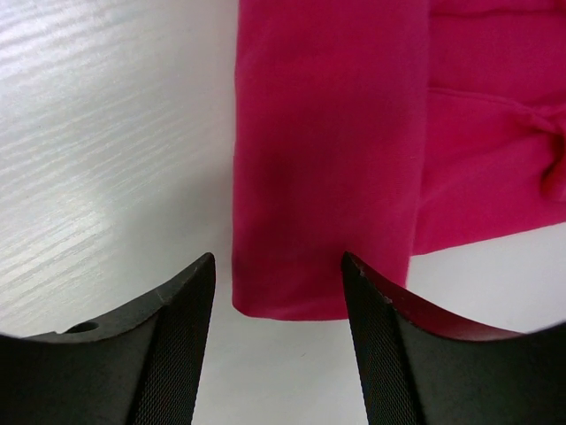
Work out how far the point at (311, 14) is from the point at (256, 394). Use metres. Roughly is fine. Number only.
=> 0.19
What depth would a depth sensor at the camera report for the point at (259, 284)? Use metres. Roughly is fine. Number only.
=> 0.16
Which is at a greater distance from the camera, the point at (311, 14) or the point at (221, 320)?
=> point at (221, 320)
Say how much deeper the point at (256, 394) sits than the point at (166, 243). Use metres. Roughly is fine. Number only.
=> 0.04
